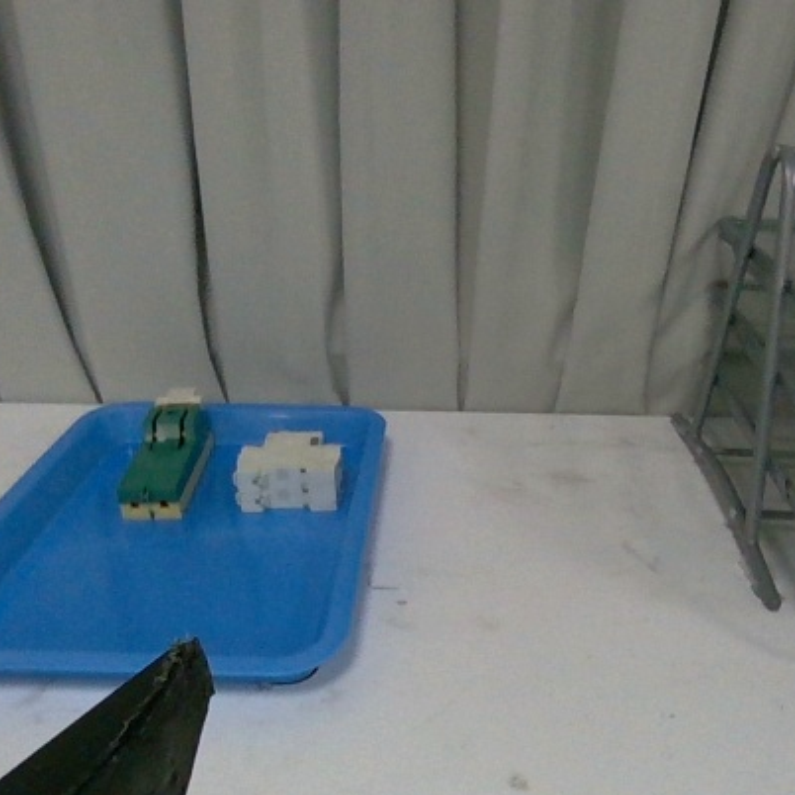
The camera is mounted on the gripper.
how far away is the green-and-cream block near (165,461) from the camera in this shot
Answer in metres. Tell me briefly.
The green-and-cream block near (165,461) sits 0.609 m from the camera.
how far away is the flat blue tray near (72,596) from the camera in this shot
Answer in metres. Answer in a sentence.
The flat blue tray near (72,596) sits 0.516 m from the camera.
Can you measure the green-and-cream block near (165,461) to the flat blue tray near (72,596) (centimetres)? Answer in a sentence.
Going straight from the green-and-cream block near (165,461) to the flat blue tray near (72,596) covers 13.4 cm.
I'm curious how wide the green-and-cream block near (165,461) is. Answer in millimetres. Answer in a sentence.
The breadth of the green-and-cream block near (165,461) is about 53 mm.
